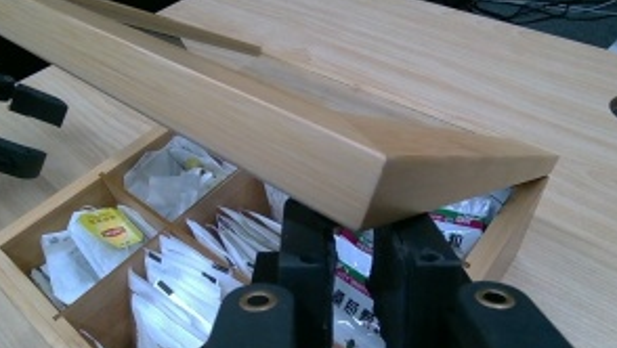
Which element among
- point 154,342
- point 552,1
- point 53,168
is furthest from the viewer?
point 552,1

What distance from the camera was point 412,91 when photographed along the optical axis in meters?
0.441

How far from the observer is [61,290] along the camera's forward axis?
0.242 meters

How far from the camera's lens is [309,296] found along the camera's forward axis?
0.074 m

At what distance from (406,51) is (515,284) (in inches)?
11.37

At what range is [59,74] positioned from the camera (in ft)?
1.709

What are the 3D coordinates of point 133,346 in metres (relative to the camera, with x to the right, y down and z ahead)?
(-0.096, 0.095, 0.247)

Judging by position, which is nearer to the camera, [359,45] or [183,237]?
[183,237]

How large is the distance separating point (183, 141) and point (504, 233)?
0.205 metres

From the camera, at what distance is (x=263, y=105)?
3.16 inches

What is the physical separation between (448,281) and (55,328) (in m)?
0.204

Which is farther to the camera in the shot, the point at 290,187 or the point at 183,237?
the point at 183,237

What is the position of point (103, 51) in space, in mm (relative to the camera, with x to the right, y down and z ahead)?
(-48, -29, 108)

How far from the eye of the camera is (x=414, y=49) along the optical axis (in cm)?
49.3

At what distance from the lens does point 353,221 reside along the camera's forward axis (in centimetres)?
7.5

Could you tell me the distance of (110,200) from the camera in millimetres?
286

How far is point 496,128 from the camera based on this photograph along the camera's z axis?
392 millimetres

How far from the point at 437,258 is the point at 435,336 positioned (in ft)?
0.043

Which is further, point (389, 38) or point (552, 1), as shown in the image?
point (552, 1)

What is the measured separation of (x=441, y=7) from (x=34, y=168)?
0.467 meters

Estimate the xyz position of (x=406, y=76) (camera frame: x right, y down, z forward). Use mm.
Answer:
(97, -97, 459)

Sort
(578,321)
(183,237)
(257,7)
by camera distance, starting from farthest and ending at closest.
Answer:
(257,7), (578,321), (183,237)

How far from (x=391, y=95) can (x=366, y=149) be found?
38.1 centimetres
